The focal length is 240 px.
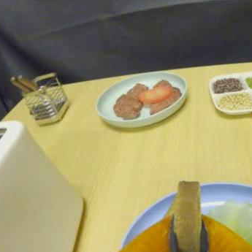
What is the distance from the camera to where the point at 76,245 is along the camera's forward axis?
0.880ft

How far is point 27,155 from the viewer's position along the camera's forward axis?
226 mm

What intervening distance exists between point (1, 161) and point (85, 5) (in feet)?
2.245

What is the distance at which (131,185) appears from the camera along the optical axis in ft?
1.098

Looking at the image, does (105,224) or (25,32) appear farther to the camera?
(25,32)

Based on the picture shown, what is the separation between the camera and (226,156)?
1.075 feet

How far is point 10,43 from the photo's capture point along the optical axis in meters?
0.789

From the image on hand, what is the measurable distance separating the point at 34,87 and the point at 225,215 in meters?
0.472

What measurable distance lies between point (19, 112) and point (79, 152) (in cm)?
38.6

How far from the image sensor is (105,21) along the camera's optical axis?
2.303 ft

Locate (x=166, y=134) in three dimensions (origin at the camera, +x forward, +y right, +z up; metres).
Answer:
(0.419, 0.071, -0.018)

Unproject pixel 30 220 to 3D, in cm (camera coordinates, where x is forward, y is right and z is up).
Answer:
(20.4, -10.5, -10.6)

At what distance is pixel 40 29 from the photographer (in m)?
0.746

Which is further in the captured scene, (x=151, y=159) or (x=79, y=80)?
(x=79, y=80)

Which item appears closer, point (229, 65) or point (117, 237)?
point (117, 237)

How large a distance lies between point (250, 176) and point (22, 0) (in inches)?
36.27

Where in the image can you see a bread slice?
[187,215]

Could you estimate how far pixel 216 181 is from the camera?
0.294 meters
